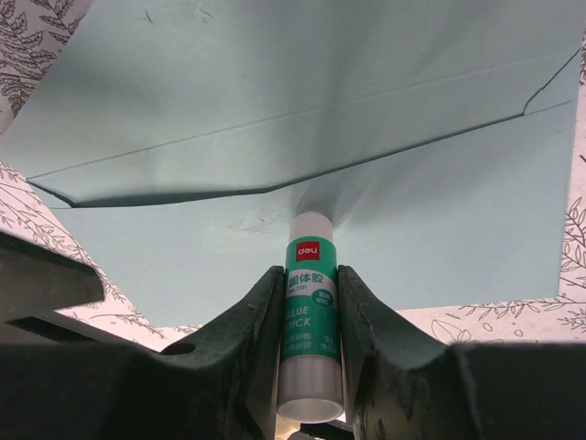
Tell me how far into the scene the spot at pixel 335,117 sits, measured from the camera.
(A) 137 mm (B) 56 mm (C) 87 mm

A

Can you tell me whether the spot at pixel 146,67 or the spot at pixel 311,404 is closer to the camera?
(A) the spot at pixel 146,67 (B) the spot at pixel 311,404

B

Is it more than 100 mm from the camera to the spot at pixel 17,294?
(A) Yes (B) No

A

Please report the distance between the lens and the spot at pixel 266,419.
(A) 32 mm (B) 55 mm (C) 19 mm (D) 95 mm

D

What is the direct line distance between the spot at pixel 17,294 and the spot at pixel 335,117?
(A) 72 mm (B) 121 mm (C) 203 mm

B

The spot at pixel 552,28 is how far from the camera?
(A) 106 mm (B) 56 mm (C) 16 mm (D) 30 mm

A

